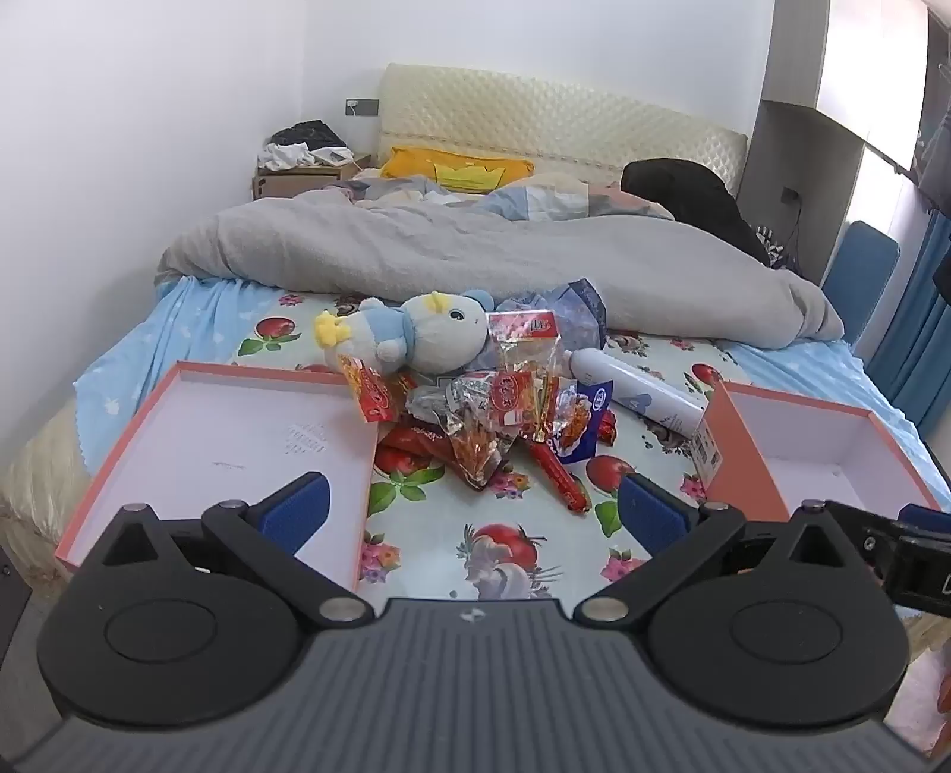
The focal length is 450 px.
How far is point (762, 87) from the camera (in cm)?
157.1
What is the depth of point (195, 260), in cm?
79.0
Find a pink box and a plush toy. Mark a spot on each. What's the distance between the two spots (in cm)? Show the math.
Pink box: at (780, 452), depth ≈ 56.7 cm
Plush toy: at (434, 333), depth ≈ 58.6 cm
Offset in the image plane ≈ 56.1 cm
Depth offset = 58.6 - 56.7 = 1.9 cm
Distance = sqrt(offset in the image plane^2 + depth offset^2) = sqrt(56.1^2 + 1.9^2) = 56.1 cm
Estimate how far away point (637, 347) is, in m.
0.800
